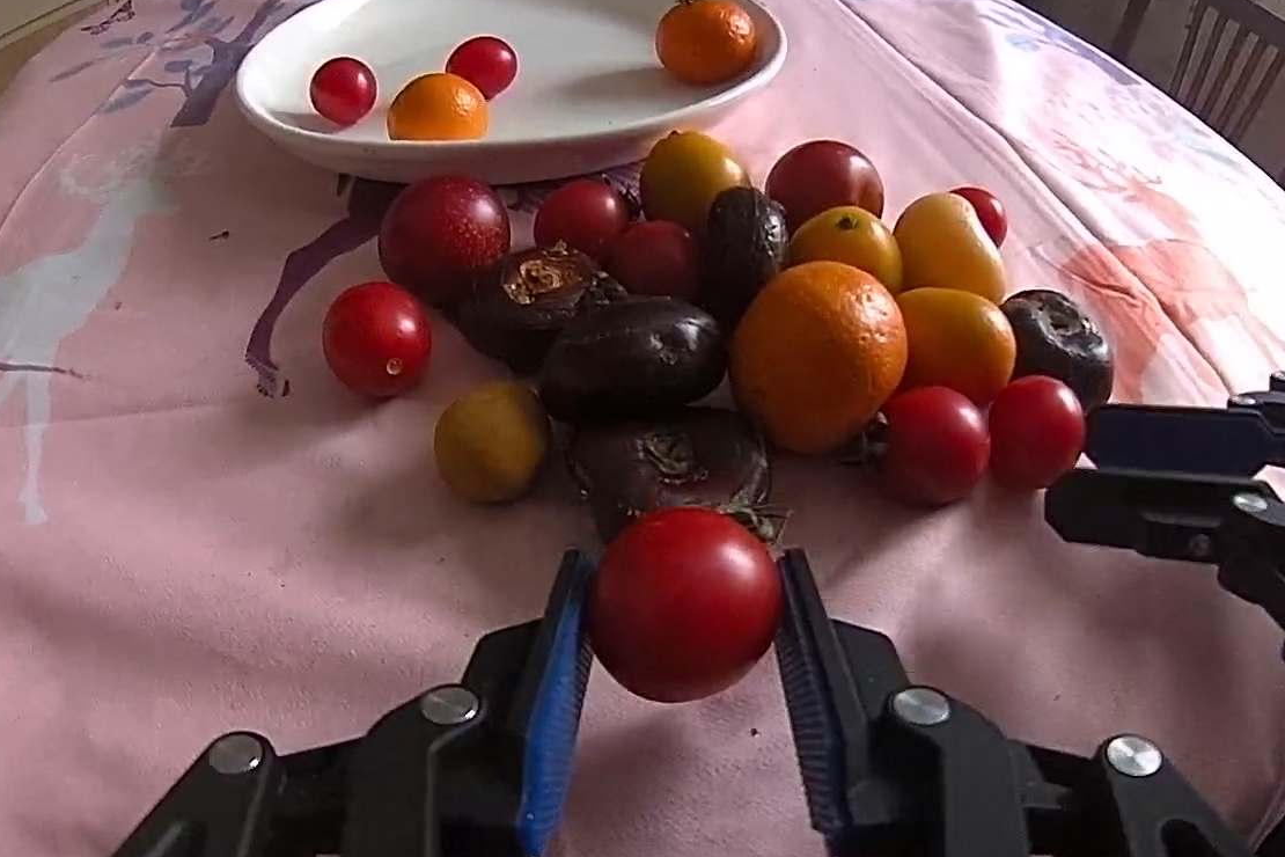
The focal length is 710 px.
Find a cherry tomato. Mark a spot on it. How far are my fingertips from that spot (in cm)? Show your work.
Where the fingertips would meet: at (681, 584), depth ~ 13.1 cm
Cherry tomato: at (684, 603), depth ~ 10.1 cm
Ahead = object depth - fingertip depth = 10.1 - 13.1 = -3.0 cm
Right of the fingertips ~ 0.1 cm
Down from the fingertips ~ -0.5 cm
Distance = sqrt(ahead**2 + right**2 + down**2) = sqrt((-3.0)**2 + 0.1**2 + (-0.5)**2) = 3.0 cm
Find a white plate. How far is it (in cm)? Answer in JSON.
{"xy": [416, 152], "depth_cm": 21.0}
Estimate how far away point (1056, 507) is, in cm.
14.4
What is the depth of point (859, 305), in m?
0.160
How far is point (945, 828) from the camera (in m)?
0.058
